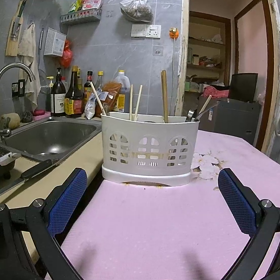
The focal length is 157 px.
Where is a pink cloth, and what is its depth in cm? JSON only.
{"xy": [155, 219], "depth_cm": 19.9}
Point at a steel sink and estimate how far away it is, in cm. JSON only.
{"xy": [48, 136], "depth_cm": 63.4}
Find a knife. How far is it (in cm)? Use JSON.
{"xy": [30, 172], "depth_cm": 21.8}
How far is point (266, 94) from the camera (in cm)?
91.7
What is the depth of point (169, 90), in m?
0.87
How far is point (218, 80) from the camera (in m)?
2.00
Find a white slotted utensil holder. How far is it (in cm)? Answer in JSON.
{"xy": [150, 149], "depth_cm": 27.0}
